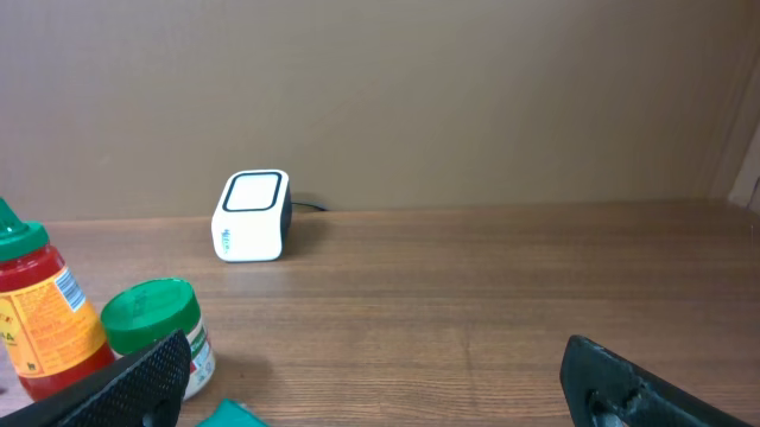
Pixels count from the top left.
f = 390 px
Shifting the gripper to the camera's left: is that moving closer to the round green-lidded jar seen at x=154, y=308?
Yes
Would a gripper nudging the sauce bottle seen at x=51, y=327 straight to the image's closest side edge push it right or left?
Left
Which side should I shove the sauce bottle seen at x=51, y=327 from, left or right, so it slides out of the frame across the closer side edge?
Right
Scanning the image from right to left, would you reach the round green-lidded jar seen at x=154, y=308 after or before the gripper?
After
